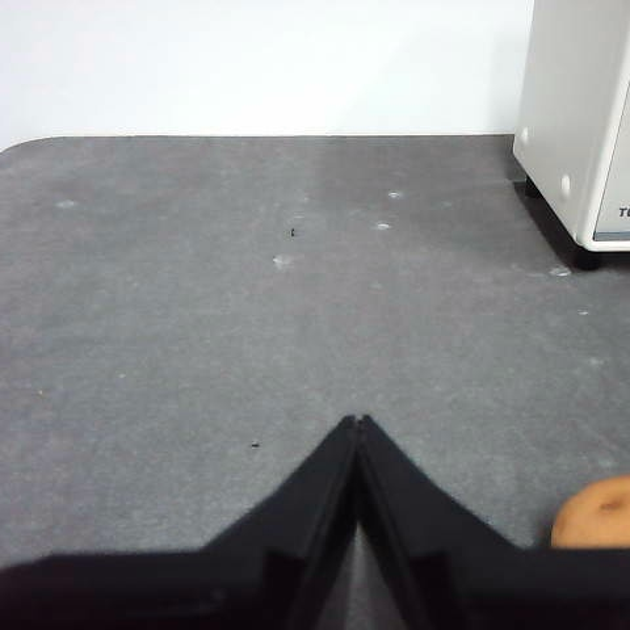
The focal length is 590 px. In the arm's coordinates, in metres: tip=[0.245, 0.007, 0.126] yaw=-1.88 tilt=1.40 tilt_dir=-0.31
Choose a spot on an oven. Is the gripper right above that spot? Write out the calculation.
Oven: pixel (583, 118)
Spot straight below the gripper: below the picture
Offset right in the picture ≈ 0.151 m
Offset up in the picture ≈ 0.324 m
Picture right, in the arm's axes = (cos(yaw), sin(yaw)) = (cos(-1.88), sin(-1.88)) = (-0.304, -0.953)
Picture up, in the arm's axes = (-sin(yaw), cos(yaw)) = (0.953, -0.304)
Move = offset right × picture right + offset up × picture up = 0.151 × (-0.304, -0.953) + 0.324 × (0.953, -0.304) = (0.263, -0.242) m
New position = tip + move = (0.245, 0.007) + (0.263, -0.242) = (0.508, -0.235) m
Distance to move = √(0.263² + (-0.242)²) = 0.357 m
Lined up (within 0.02 m)? 0.357 ≥ 0.02, so no
